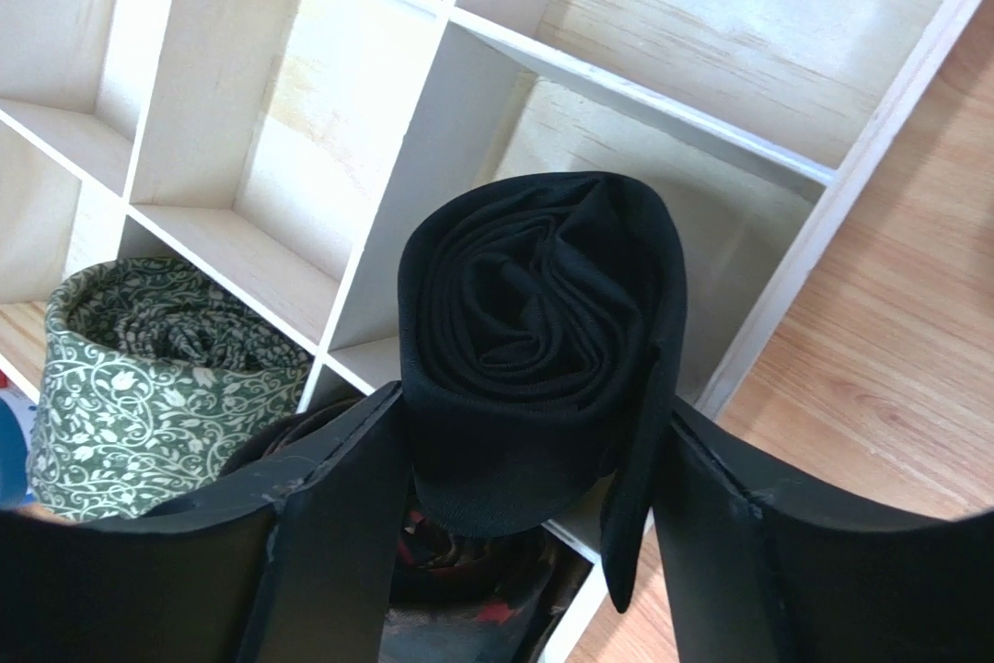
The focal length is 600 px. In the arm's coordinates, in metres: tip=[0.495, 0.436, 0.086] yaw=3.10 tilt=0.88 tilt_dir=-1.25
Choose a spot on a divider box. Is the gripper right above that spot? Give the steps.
Divider box: pixel (833, 221)
Where the gripper would land: (526, 398)
Gap right in the picture ≈ 0.068 m
Gap up in the picture ≈ 0.041 m
Picture right, in the arm's axes = (cos(yaw), sin(yaw)) = (cos(3.10), sin(3.10)) = (-0.999, 0.042)
Picture up, in the arm's axes = (-sin(yaw), cos(yaw)) = (-0.042, -0.999)
Move = gap right · picture right + gap up · picture up = 0.068 · (-0.999, 0.042) + 0.041 · (-0.042, -0.999) = (-0.070, -0.038) m
Target = tip + move = (0.495, 0.436) + (-0.070, -0.038) = (0.425, 0.398) m
Length of the move = √((-0.070)² + (-0.038)²) = 0.080 m
Lined up (within 0.02 m)? 0.080 ≥ 0.02, so no
